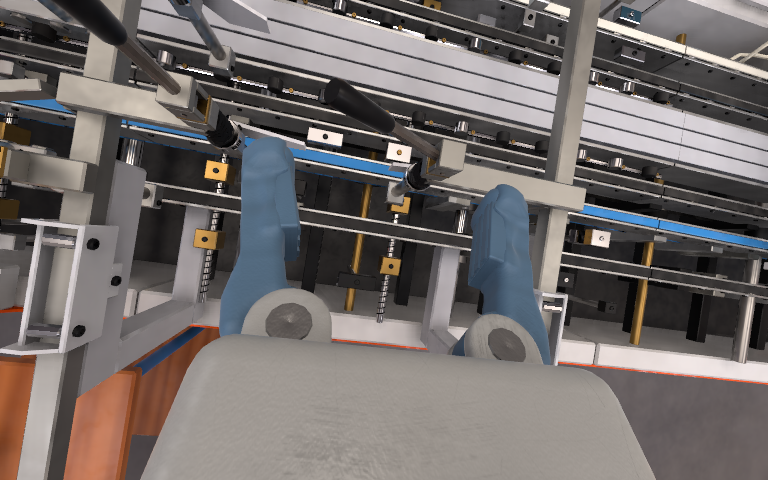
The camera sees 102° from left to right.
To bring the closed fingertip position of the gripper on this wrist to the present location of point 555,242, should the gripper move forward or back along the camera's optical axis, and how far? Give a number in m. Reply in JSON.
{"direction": "forward", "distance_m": 0.303}

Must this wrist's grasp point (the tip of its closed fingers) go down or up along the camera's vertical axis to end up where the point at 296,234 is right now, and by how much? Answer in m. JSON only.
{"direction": "down", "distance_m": 0.020}

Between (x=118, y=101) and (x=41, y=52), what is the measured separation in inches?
18.06

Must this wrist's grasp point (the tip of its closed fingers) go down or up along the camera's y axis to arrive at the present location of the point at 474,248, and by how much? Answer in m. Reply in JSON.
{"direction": "down", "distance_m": 0.025}

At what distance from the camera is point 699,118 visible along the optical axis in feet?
2.502

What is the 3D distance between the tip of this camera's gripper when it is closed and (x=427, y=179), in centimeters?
26.1

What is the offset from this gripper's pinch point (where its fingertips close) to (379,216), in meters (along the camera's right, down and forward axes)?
(-0.020, -0.069, 1.070)

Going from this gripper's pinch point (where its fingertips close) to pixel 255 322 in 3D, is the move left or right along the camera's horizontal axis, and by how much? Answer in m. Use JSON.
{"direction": "left", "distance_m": 0.029}

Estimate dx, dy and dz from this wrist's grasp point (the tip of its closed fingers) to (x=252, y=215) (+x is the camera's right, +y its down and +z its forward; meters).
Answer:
(-0.039, 0.015, -0.036)

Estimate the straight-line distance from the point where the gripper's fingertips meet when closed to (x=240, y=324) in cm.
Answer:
7.6

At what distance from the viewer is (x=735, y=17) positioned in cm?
88.1

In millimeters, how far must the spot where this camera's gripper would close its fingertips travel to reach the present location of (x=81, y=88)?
381

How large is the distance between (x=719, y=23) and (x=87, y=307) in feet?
5.232

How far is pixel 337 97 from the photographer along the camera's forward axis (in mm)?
207

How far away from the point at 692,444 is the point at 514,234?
110.95 inches

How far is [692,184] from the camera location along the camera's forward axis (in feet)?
2.875

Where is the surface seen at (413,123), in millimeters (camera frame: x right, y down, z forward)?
(64, -253, 673)

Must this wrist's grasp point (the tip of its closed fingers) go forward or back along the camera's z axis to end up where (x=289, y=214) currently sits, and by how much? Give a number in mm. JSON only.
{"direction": "back", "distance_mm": 34}

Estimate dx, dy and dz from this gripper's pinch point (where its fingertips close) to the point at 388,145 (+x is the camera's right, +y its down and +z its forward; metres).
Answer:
(0.007, -0.183, 0.549)

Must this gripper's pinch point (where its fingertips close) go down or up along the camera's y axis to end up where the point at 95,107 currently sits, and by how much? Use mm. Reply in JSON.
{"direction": "up", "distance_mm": 112}
